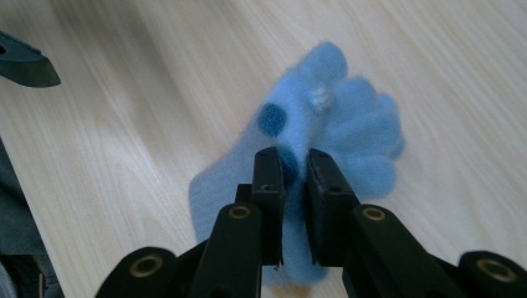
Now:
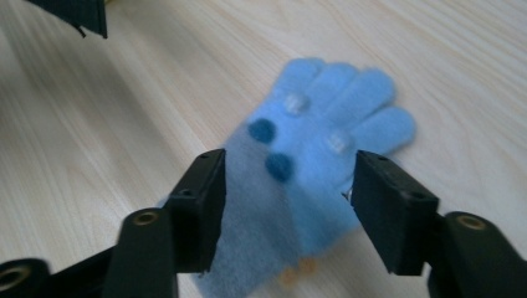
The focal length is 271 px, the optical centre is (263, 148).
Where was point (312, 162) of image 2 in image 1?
hidden
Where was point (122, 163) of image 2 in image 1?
[147, 122]
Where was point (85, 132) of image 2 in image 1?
[114, 87]
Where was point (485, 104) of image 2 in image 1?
[457, 132]
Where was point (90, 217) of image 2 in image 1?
[115, 164]
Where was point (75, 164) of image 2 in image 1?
[103, 115]
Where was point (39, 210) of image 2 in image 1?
[67, 150]
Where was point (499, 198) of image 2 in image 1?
[446, 205]
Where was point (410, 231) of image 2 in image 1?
on the gripper
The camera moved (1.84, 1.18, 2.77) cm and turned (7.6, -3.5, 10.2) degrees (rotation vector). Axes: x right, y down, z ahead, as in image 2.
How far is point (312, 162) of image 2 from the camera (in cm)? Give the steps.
Same point in image 1: hidden, so can't triangulate
Estimated depth ~ 13.3 cm
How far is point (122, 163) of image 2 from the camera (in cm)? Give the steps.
Same point in image 1: (147, 122)
Lens distortion: small
Without the rotation = (147, 122) rotated by (-7.6, 3.5, -10.2) degrees = (166, 177)
Parallax in x = 166 - 122 = 44 px
Pixels from centre = 166 - 263 = -97 px
Depth = (focal length * move right - pixels from centre * move ahead) / parallax = (271 * 1.84 - (-97) * 2.77) / 44 = (498.64 - (-268.69)) / 44 = 767.33 / 44 = 17.4 cm
